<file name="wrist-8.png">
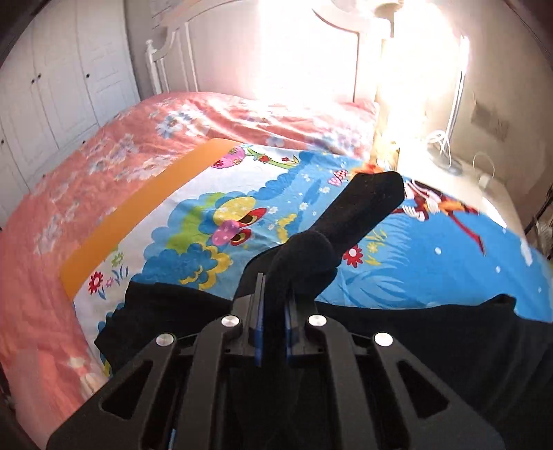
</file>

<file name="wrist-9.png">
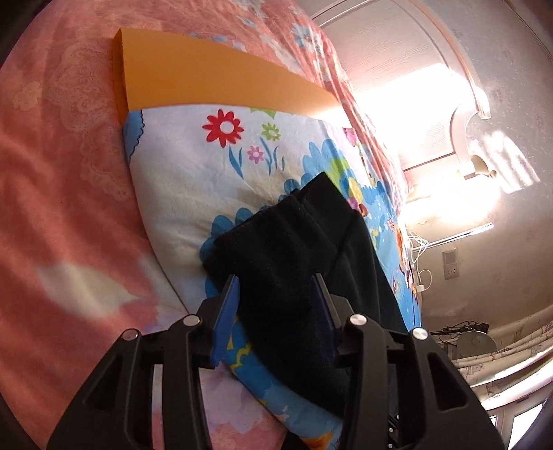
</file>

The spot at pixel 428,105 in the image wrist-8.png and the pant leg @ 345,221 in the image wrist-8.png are 786 mm apart.
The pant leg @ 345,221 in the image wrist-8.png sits 104 mm from the camera.
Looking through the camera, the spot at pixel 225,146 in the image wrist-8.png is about 540 mm away.
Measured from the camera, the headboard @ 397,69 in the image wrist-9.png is 637 mm away.
